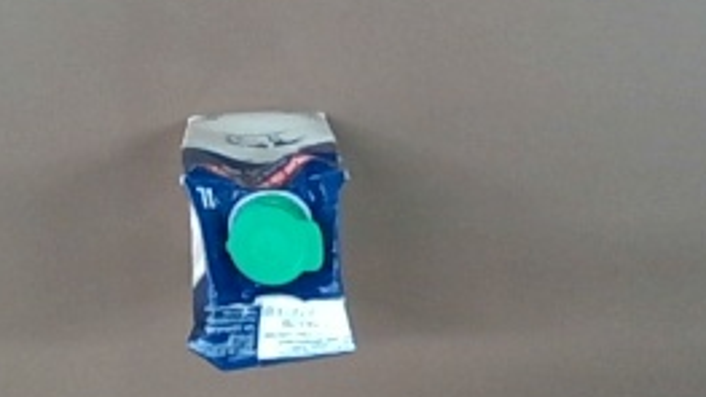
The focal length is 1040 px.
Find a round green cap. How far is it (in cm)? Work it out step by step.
Location: (275, 242)
Endpoints: (252, 197), (293, 279)
Apparent size = √((293 - 252)² + (279 - 197)²) = 92 px
Physical size ≈ 3.3 cm
Distance = focal length × physical size / apparent size = 1040 × 3.3 / 92 = 37.3 cm
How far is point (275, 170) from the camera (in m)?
0.410
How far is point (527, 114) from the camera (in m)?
0.569
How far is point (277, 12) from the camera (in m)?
0.554
